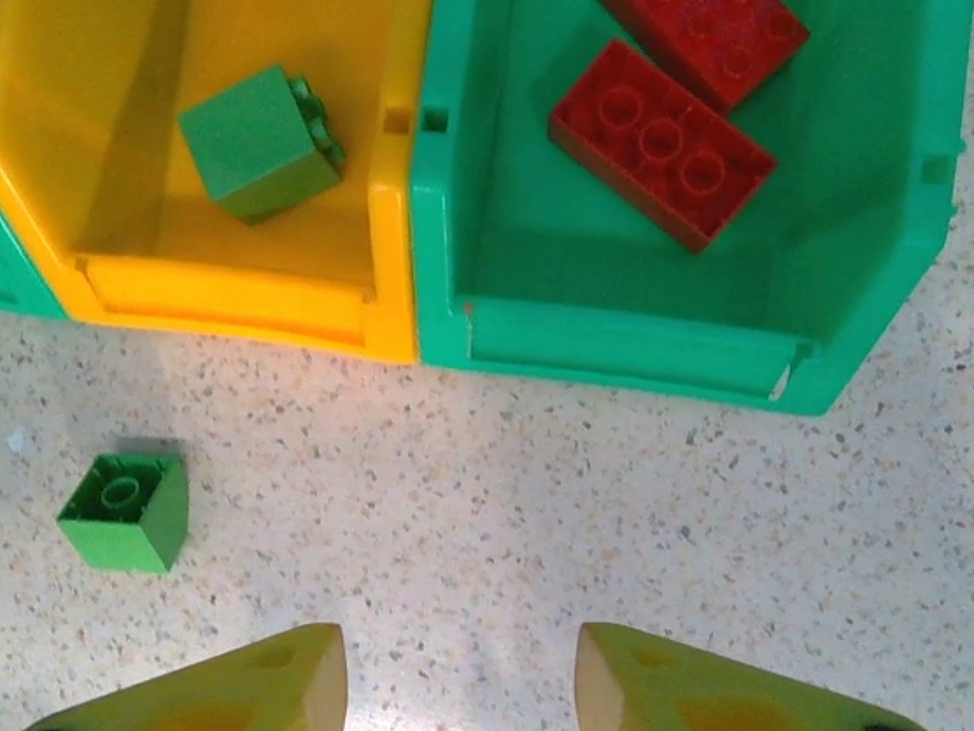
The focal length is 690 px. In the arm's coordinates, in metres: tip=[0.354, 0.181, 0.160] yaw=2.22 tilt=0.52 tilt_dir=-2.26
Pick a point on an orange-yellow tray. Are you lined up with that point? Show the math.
Orange-yellow tray: at (237, 293)
Going straight down, the gripper lands at: (513, 521)
Gap right in the picture ≈ -0.079 m
Gap up in the picture ≈ 0.074 m
Picture right, in the arm's axes = (cos(yaw), sin(yaw)) = (cos(2.22), sin(2.22)) = (-0.605, 0.797)
Picture up, in the arm's axes = (-sin(yaw), cos(yaw)) = (-0.797, -0.605)
Move = gap right × picture right + gap up × picture up = -0.079 × (-0.605, 0.797) + 0.074 × (-0.797, -0.605) = (-0.011, -0.108) m
Target = tip + move = (0.354, 0.181) + (-0.011, -0.108) = (0.343, 0.073) m
Distance to move = √((-0.011)² + (-0.108)²) = 0.109 m
Lined up (within 0.02 m)? 0.109 ≥ 0.02, so no
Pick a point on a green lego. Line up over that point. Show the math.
Green lego: at (256, 142)
Going straight down, the gripper lands at: (513, 521)
Gap right in the picture ≈ -0.077 m
Gap up in the picture ≈ 0.124 m
Picture right, in the arm's axes = (cos(yaw), sin(yaw)) = (cos(2.22), sin(2.22)) = (-0.605, 0.797)
Picture up, in the arm's axes = (-sin(yaw), cos(yaw)) = (-0.797, -0.605)
Move = gap right × picture right + gap up × picture up = -0.077 × (-0.605, 0.797) + 0.124 × (-0.797, -0.605) = (-0.052, -0.136) m
Target = tip + move = (0.354, 0.181) + (-0.052, -0.136) = (0.302, 0.045) m
Distance to move = √((-0.052)² + (-0.136)²) = 0.146 m
Lined up to begin with (within 0.02 m)? 0.146 ≥ 0.02, so no
